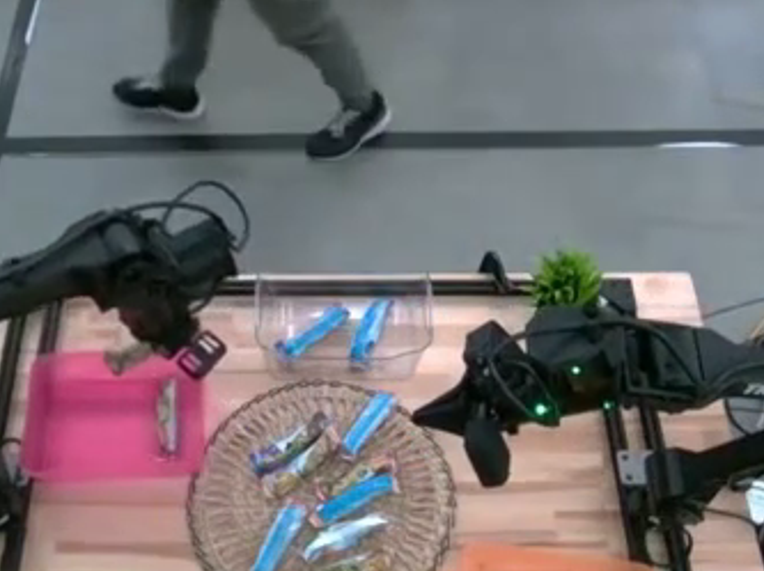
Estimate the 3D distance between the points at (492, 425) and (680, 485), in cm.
35.3
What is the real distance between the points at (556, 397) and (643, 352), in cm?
8.6
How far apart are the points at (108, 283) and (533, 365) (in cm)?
41.6
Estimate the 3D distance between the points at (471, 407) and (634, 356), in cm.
15.7
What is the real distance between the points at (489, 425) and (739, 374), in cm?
21.7
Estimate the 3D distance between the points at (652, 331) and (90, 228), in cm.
53.2
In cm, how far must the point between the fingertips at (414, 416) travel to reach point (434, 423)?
2.6
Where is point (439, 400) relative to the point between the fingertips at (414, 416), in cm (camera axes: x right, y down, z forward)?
2.4, -1.7, -1.6
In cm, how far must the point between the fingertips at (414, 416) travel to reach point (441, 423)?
3.5
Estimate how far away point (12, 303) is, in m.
0.675
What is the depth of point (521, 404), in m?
0.699
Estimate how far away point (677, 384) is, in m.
0.626
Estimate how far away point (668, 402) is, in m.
0.631
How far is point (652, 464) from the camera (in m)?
0.922
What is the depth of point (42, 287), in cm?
67.6
